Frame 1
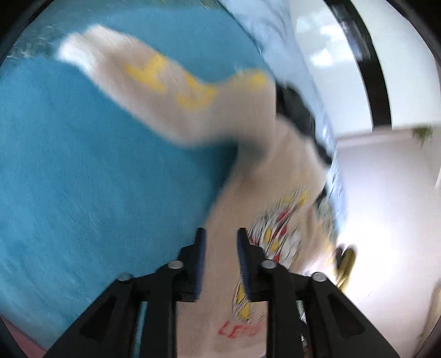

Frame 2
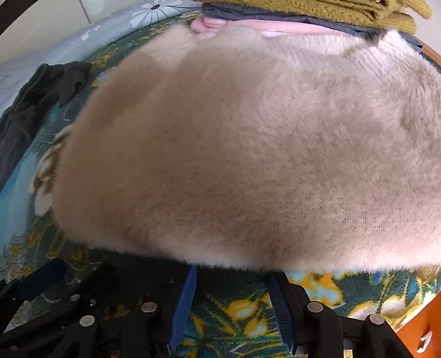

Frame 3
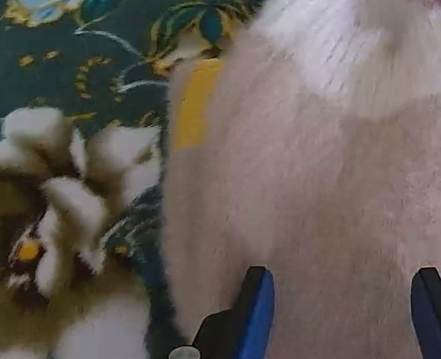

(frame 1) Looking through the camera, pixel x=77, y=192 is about 4 inches away.
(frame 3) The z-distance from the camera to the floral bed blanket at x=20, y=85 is 10 inches.
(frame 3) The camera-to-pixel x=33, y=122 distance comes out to 9 inches.
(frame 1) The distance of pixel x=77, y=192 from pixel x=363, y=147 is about 144 inches.
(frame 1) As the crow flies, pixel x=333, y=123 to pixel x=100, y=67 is 75 inches.
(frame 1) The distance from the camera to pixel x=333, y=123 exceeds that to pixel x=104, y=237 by 49 inches.
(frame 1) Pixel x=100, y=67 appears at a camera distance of 5 inches.
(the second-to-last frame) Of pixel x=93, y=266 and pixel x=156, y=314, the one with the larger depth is pixel x=93, y=266.
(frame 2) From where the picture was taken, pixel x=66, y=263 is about 5 inches away.
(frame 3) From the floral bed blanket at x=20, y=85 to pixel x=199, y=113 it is 6 inches.
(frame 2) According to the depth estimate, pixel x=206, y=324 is 4 inches from the camera.
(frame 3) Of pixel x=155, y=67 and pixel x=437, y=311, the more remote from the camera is pixel x=155, y=67.
